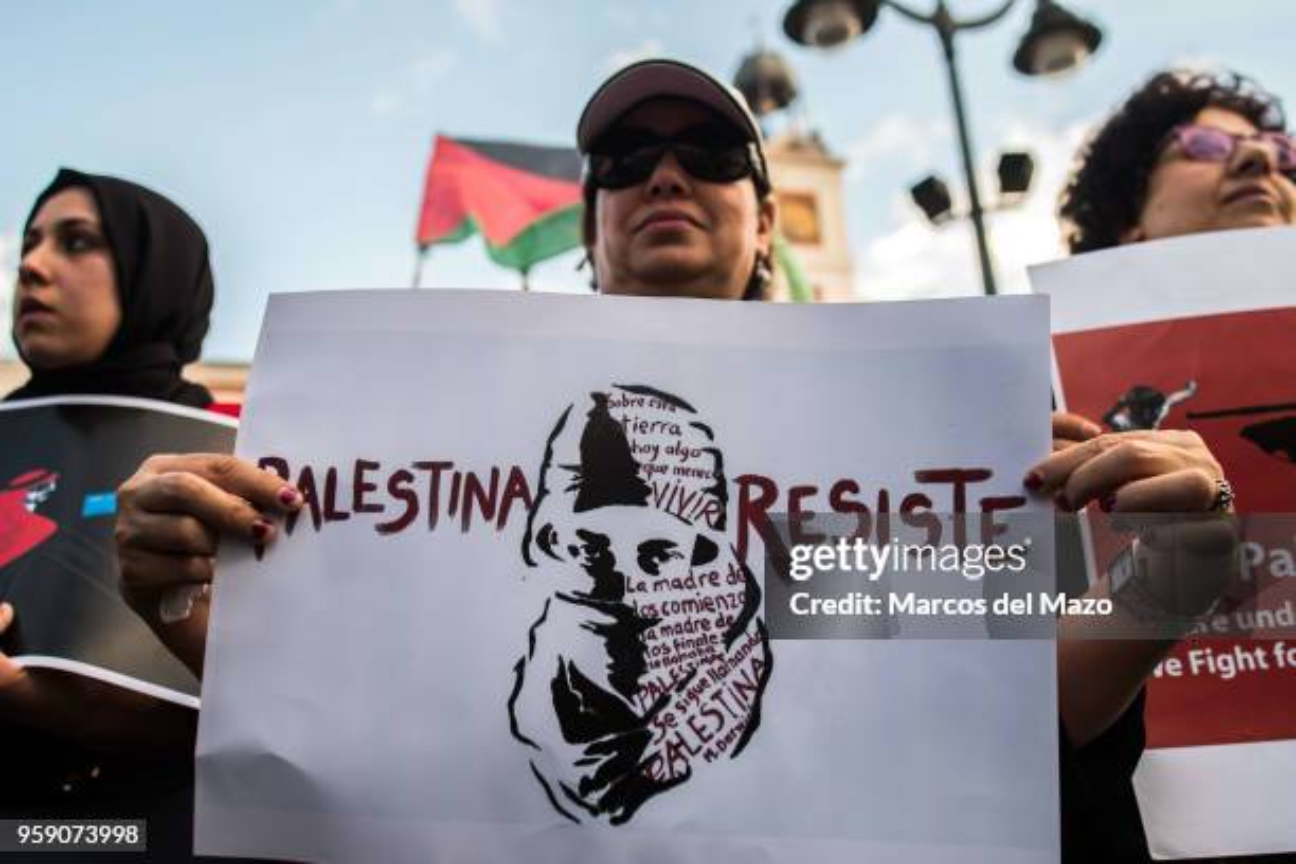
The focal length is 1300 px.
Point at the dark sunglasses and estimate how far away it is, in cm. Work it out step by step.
Position in the image: (687, 151)
Endpoints: (585, 162), (759, 155)
Apparent size = sqrt((759 - 585)^2 + (162 - 155)^2) = 174 px
Physical size ≈ 14.9 cm
Distance from the camera = focal length * physical size / apparent size = 1300 * 14.9 / 174 = 111.3 cm
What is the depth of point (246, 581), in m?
0.810
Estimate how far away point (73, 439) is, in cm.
101.1
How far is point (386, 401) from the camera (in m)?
0.846
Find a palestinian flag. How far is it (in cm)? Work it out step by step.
Position in the image: (502, 200)
Endpoints: (424, 187), (579, 210)
Apparent size = sqrt((579 - 424)^2 + (210 - 187)^2) = 157 px
Physical size ≈ 56.8 cm
Distance from the camera = focal length * physical size / apparent size = 1300 * 56.8 / 157 = 470.3 cm
